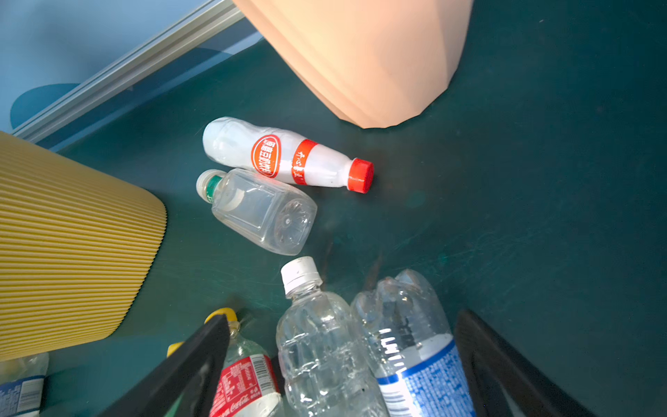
If this photo were mirrored horizontally, which would appear on the right, the blue-labelled bottle near x=415, y=346 or the red-capped white bottle near x=285, y=155? Answer in JSON.
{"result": "the red-capped white bottle"}
Which way, rightward or leftward in the camera's view, must the red-capped white bottle near x=285, y=155 be slid to knock into the blue-labelled bottle near x=415, y=346? Answer in JSON.
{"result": "rightward"}
Suppose you list the objects from nearest to farthest relative to the camera. Is the blue-labelled bottle near x=415, y=346 listed earlier than the red-capped white bottle near x=285, y=155? Answer in JSON.
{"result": "yes"}
